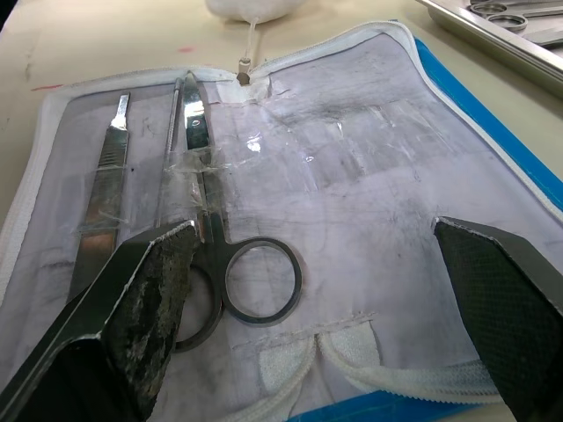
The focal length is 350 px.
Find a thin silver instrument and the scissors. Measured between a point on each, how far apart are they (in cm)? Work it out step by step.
Thin silver instrument: pixel (100, 223), depth ≈ 11.0 cm
Scissors: pixel (215, 255), depth ≈ 10.2 cm
Difference across the image ≈ 4.0 cm
Depth difference = 11.0 - 10.2 = 0.8 cm
Total distance = √(difference across the image² + depth difference²) = √(4.0² + 0.8²) = 4.1 cm
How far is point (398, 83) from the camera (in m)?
0.150
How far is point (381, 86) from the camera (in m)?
0.150
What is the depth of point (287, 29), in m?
0.211
